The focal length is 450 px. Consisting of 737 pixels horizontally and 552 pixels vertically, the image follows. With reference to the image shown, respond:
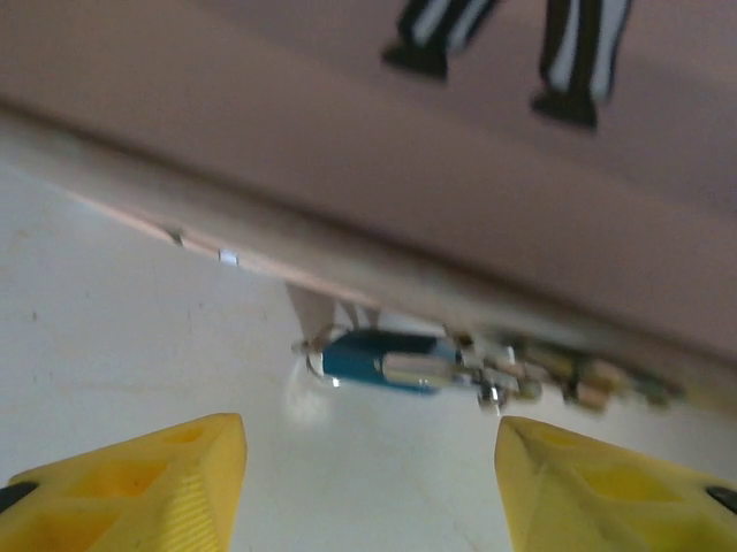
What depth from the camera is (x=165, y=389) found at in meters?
0.121

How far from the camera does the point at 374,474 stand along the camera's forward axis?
0.120 m

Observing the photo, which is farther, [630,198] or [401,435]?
[401,435]

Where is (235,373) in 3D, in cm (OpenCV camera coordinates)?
(-3.5, 2.6, 12.1)

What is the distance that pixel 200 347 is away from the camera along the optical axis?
4.80 inches

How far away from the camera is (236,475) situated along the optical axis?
90 mm

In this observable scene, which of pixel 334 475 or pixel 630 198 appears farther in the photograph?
pixel 334 475

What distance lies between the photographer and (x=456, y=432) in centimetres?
12.1

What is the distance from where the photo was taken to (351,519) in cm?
11.8

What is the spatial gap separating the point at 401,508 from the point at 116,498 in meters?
0.079

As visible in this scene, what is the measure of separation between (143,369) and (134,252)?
3.2 cm

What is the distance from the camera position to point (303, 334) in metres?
0.123

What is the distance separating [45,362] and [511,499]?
0.121m

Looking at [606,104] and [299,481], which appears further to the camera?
[299,481]

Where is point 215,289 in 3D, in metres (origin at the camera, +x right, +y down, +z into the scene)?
(-0.041, 0.004, 0.124)

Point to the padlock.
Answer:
(381, 359)

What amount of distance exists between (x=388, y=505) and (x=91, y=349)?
90mm

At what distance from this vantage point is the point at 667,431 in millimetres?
123
